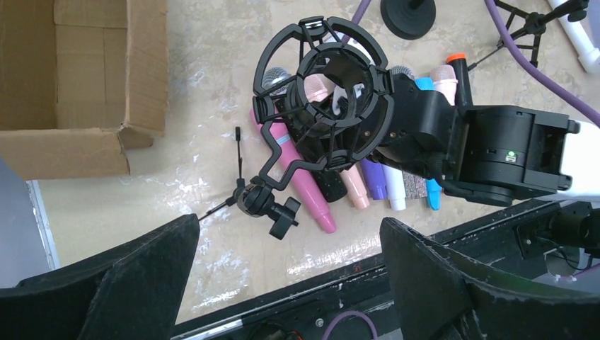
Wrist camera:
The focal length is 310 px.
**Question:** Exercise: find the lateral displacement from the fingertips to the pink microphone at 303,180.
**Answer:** right: 0.6 cm

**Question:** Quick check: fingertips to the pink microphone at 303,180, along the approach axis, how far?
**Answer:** 23.3 cm

